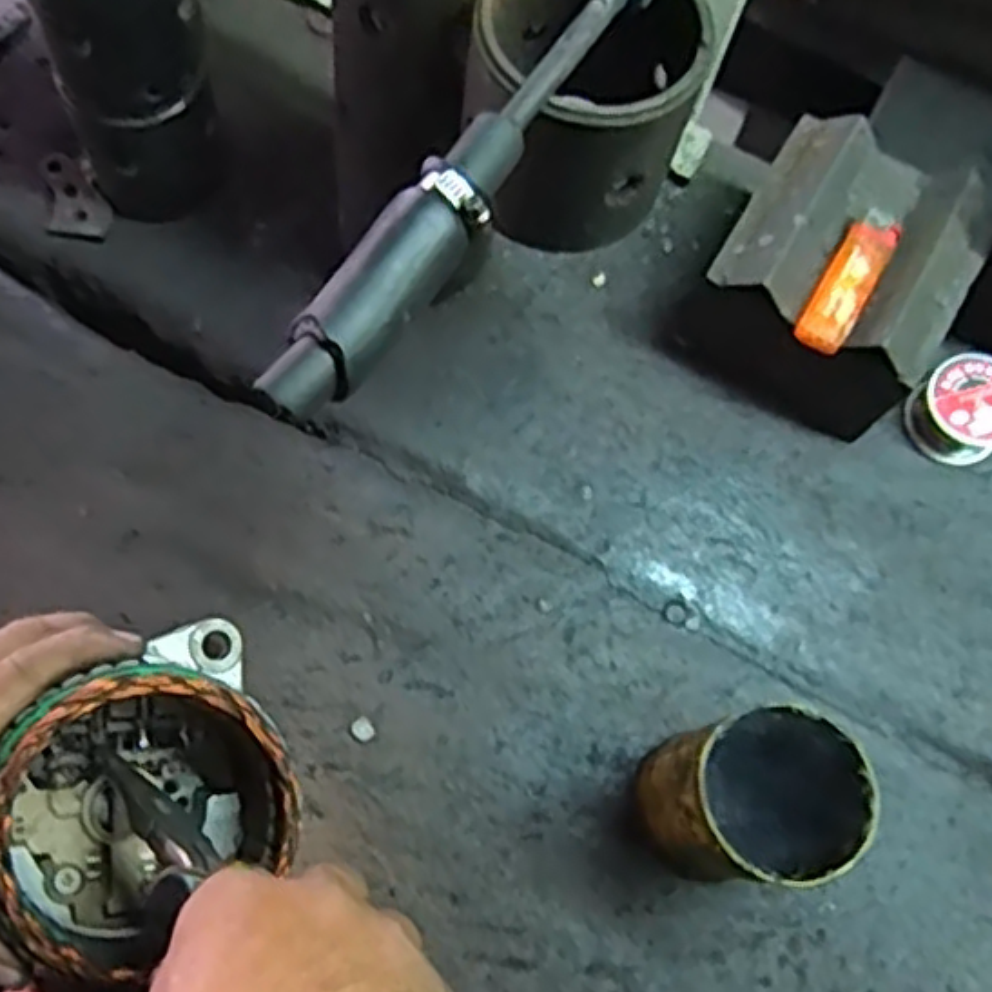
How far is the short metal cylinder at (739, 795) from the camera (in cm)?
46.9
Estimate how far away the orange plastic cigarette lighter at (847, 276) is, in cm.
51.7
